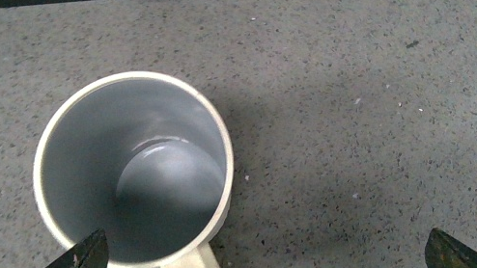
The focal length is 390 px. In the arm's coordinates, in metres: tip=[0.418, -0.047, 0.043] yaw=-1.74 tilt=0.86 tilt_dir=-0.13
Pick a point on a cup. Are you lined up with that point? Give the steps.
Cup: at (134, 162)
Spot straight below the gripper: (249, 265)
Offset right in the picture: about -0.075 m
Offset up in the picture: about 0.064 m
Picture right, in the arm's axes = (cos(yaw), sin(yaw)) = (cos(-1.74), sin(-1.74)) = (-0.168, -0.986)
Picture up, in the arm's axes = (-sin(yaw), cos(yaw)) = (0.986, -0.168)
Move = offset right * picture right + offset up * picture up = -0.075 * (-0.168, -0.986) + 0.064 * (0.986, -0.168) = (0.076, 0.063) m
Goal = tip + move = (0.418, -0.047) + (0.076, 0.063) = (0.494, 0.016) m
Length of the move = sqrt(0.076^2 + 0.063^2) = 0.099 m
Lined up (within 0.02 m)? 0.099 >= 0.02, so no
